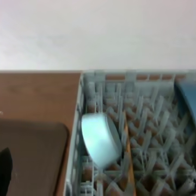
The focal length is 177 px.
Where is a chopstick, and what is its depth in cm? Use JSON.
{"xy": [131, 169], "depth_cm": 7.1}
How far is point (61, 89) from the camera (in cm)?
62.2
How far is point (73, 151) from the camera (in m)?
0.336
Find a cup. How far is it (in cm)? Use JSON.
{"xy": [101, 138], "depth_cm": 33.7}
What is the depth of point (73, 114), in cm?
53.7
